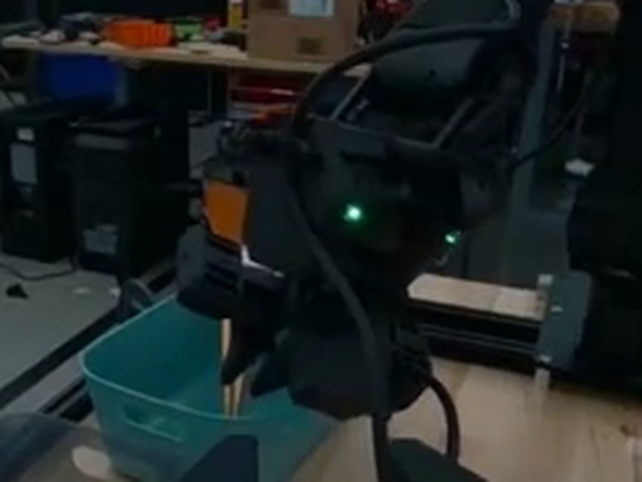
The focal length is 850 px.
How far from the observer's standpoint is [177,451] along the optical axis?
0.495 metres

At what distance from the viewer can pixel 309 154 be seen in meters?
0.402

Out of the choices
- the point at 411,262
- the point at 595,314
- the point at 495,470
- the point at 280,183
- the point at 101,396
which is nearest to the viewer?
the point at 280,183

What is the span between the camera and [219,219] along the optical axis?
46.9 cm

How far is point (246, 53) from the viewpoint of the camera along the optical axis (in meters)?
2.927

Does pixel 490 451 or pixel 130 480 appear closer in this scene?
pixel 130 480

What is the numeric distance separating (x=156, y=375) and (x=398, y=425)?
0.600ft

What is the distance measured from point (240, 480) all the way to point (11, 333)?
269.5cm

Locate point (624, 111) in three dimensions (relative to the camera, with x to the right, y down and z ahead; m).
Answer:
(0.211, -0.088, 0.627)

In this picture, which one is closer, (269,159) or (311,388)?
(269,159)

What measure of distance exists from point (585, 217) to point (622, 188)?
35 millimetres

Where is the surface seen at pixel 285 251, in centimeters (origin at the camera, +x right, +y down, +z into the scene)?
(-1.8, 0.6, 40.8)

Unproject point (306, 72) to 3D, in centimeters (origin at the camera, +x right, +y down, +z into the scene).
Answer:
(-5.3, -53.8, 284.5)

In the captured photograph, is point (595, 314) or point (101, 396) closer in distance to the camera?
point (101, 396)

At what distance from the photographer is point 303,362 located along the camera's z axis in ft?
1.540

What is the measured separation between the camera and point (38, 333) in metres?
2.603

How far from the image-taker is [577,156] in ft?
10.449

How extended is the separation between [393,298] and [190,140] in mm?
3017

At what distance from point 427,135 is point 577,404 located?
0.338 m

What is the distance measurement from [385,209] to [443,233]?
0.046 metres

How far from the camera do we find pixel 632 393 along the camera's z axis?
688mm

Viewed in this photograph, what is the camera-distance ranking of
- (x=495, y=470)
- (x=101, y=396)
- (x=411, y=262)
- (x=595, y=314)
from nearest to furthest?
(x=411, y=262) < (x=101, y=396) < (x=495, y=470) < (x=595, y=314)

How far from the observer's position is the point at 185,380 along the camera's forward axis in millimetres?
637
